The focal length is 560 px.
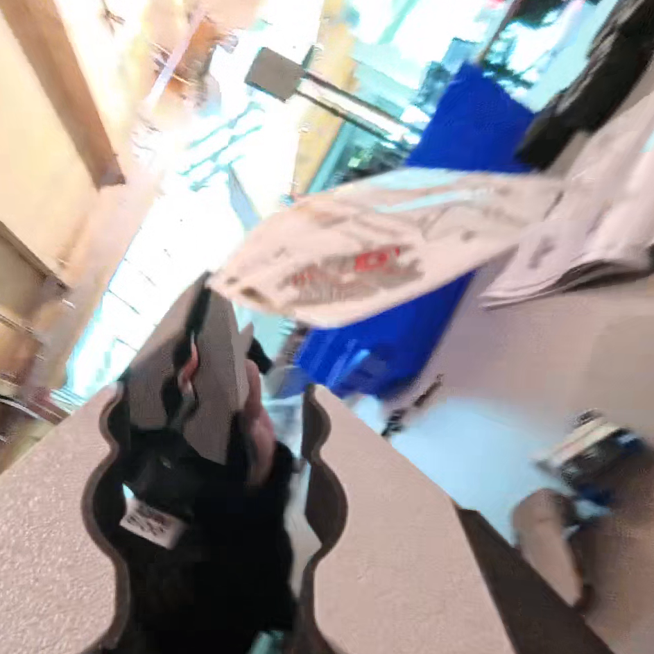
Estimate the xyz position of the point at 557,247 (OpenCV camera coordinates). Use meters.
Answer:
(0.124, -0.038, 0.366)

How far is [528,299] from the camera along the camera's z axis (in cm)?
37.1

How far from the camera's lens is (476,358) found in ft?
1.293

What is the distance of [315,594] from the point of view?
72mm

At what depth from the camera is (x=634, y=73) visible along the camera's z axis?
0.435 m

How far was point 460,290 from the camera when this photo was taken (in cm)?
55.4

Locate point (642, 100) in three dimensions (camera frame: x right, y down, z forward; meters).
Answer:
(0.170, -0.119, 0.393)

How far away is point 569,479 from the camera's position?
0.181 m

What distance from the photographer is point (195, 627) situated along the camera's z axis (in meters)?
0.341

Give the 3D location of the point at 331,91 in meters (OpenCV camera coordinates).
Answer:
(-0.051, -1.780, 4.975)

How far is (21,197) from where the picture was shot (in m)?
4.528

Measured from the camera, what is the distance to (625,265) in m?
0.261
